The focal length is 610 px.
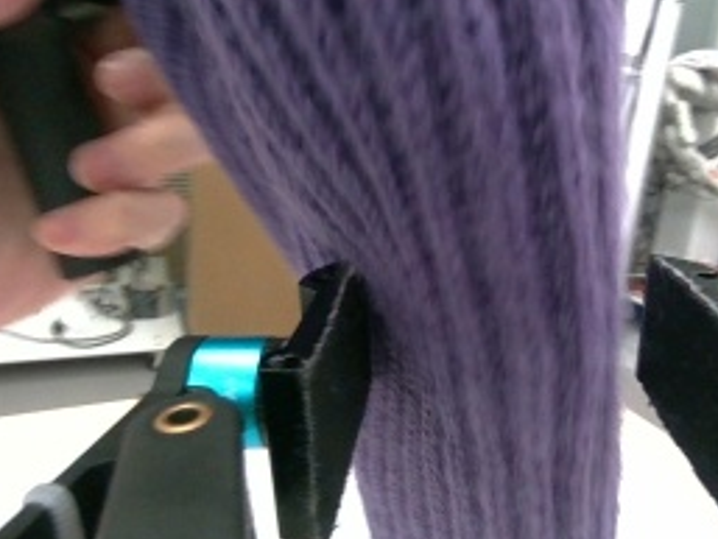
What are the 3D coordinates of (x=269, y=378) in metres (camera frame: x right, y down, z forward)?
(-0.010, 0.013, 0.072)

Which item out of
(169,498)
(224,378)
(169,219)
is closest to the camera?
(169,498)

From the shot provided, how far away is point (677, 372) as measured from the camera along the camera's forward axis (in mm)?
90

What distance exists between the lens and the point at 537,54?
8.6 centimetres

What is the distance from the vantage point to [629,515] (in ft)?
1.370

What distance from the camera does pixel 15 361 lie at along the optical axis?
2.241 meters

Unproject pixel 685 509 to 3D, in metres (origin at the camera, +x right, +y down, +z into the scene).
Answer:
(0.244, 0.180, 0.421)

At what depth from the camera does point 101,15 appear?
0.618ft

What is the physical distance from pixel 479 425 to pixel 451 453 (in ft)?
0.033

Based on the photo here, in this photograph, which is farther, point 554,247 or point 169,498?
point 554,247

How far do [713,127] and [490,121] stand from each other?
117.75 inches

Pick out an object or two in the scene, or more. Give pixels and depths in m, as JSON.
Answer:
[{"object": "knit", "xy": [467, 157], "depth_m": 0.093}]

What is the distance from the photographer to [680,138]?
242.0 centimetres

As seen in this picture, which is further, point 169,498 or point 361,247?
point 361,247

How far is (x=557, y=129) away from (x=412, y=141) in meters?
0.023

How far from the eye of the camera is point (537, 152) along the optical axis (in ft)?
0.297

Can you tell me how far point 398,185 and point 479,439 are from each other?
0.050m

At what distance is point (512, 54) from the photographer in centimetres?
8.6
